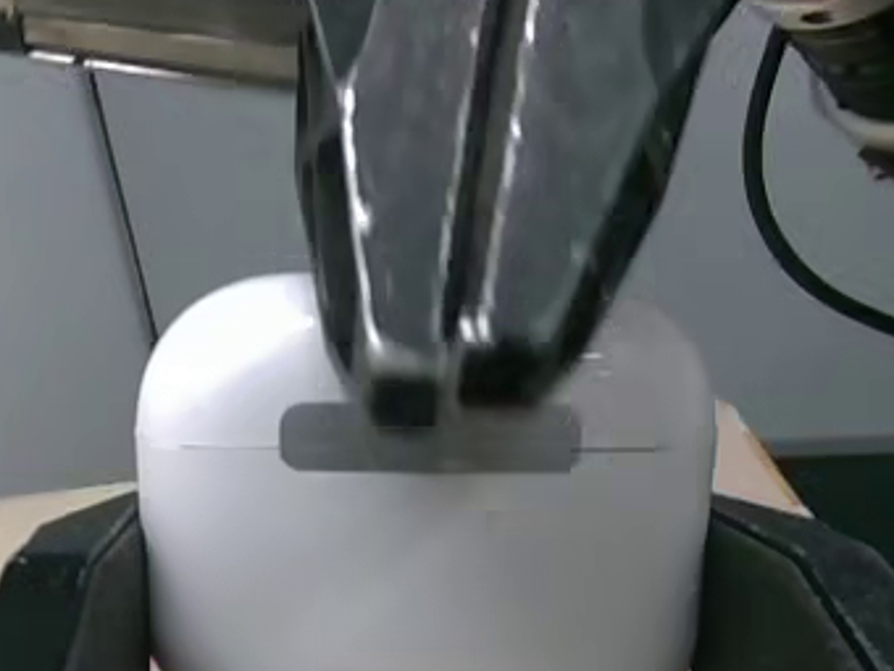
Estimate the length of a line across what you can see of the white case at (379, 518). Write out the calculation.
True size ≈ 4.7 cm
Endpoints: (140, 498), (703, 547)
Size in pixels = sqrt((703 - 140)^2 + (547 - 498)^2) = 565 px
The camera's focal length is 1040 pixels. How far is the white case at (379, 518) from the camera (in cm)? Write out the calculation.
Depth = focal length * true size / size in pixels = 1040 * 4.7 / 565 = 8.7 cm
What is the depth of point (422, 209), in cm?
6.6
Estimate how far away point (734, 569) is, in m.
0.085
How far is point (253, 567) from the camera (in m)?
0.088
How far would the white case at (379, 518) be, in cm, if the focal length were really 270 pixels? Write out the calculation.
Depth = focal length * true size / size in pixels = 270 * 4.7 / 565 = 2.2 cm
